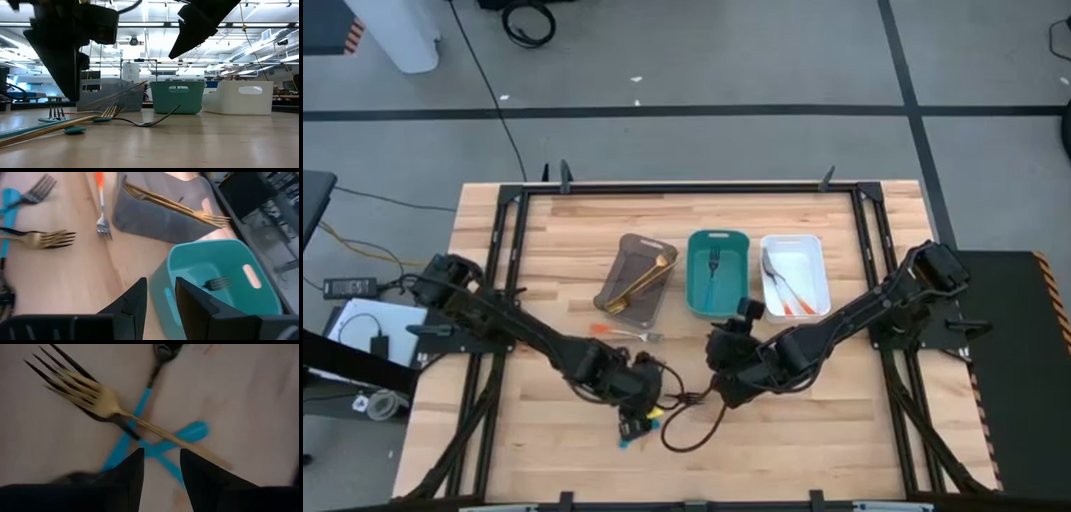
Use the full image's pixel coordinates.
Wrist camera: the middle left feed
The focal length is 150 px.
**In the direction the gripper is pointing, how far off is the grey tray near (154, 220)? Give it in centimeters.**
Approx. 16.4 centimeters.

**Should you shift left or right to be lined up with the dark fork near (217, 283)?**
Right.

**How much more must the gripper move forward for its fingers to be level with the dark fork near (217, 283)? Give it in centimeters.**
Approx. 17.6 centimeters.

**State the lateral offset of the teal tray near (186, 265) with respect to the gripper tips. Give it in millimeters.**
65 millimeters right.

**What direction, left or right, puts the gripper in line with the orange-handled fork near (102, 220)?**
Left.

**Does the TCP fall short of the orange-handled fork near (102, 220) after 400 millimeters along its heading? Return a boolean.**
False

